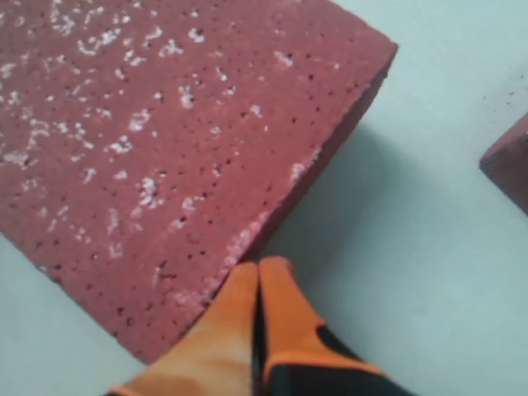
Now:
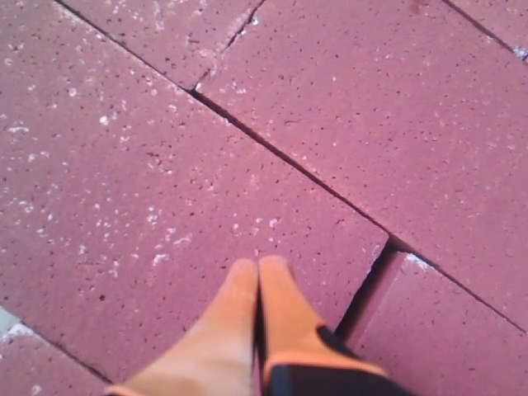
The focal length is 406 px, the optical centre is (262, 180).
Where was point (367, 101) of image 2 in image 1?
out of view
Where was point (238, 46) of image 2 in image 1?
out of view
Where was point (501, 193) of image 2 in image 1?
out of view
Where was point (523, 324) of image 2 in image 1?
out of view
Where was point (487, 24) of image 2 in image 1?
out of view
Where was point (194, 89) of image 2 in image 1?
out of view
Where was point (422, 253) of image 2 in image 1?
out of view
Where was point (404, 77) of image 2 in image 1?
out of view
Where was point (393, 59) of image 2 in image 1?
out of view
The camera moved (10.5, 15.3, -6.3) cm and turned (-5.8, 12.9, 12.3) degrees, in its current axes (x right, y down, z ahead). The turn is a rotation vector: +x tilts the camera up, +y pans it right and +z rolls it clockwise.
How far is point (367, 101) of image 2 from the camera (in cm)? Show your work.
In image 1: out of view, so can't triangulate
Depth by eye: about 20.0 cm
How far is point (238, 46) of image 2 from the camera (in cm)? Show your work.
In image 1: out of view, so can't triangulate
Depth by eye: about 19.6 cm
